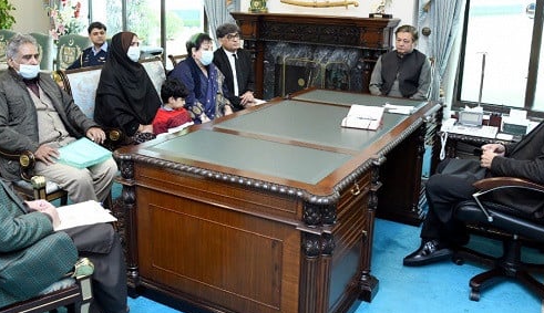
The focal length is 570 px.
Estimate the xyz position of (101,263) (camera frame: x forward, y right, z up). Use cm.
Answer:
(210, -63, -39)

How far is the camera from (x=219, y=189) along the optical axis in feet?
7.26

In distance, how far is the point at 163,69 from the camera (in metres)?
4.17

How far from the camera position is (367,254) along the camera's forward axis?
266cm

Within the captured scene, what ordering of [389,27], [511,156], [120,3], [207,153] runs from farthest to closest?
[120,3] → [389,27] → [511,156] → [207,153]

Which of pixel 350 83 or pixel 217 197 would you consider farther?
pixel 350 83

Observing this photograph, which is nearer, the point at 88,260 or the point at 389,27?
the point at 88,260

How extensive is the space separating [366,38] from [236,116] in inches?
97.8

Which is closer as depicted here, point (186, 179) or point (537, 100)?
point (186, 179)

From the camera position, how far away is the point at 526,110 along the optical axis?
5.27 meters

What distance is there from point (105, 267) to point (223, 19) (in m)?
4.62

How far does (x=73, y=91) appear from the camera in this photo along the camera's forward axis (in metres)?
3.53

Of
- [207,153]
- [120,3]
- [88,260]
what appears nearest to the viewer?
[88,260]

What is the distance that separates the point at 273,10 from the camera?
5820 millimetres

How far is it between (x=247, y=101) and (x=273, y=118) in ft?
4.00

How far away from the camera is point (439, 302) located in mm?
2729

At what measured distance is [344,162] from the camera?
7.75 ft

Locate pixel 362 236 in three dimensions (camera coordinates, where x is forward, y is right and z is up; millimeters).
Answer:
(2591, 407, -357)

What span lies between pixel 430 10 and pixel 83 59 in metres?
3.14

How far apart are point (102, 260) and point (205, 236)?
43 cm

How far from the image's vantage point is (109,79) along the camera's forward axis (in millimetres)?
3610

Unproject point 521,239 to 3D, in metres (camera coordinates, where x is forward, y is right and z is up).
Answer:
(2.80, 1.20, -0.40)

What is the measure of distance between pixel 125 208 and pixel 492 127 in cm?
240
